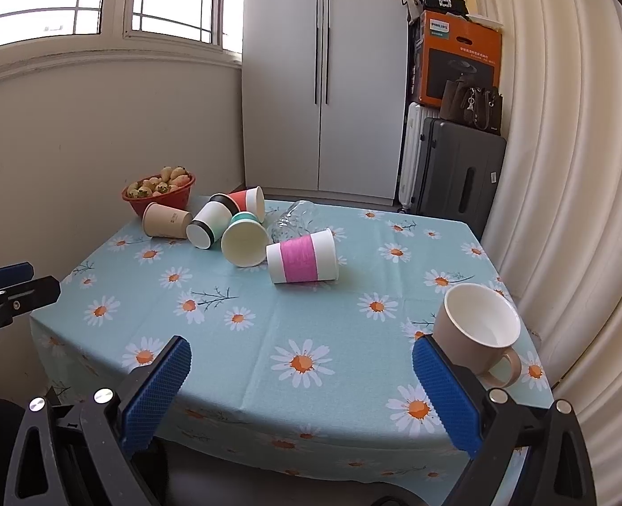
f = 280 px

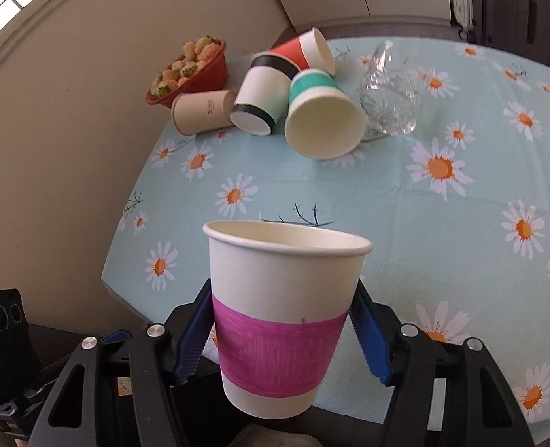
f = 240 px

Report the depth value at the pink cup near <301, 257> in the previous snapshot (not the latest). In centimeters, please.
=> around 36.0 cm
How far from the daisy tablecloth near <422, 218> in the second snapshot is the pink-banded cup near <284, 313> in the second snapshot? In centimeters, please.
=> around 16.3 cm
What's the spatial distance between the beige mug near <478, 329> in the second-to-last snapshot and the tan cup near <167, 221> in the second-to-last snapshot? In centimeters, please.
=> around 53.0 cm
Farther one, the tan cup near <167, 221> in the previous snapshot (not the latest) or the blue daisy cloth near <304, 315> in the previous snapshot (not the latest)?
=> the tan cup
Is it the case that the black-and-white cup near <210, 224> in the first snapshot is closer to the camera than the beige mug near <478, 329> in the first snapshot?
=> no
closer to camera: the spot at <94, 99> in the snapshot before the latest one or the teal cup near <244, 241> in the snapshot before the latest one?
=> the teal cup near <244, 241> in the snapshot before the latest one
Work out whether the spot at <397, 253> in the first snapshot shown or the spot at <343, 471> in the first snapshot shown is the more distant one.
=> the spot at <397, 253> in the first snapshot shown
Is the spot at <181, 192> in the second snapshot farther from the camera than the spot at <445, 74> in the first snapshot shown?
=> no
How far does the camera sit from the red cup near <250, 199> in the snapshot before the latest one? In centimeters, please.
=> around 51.0 cm
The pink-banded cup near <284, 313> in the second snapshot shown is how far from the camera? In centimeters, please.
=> around 7.7 cm
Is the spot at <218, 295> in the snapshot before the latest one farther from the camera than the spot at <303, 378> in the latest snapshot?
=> yes
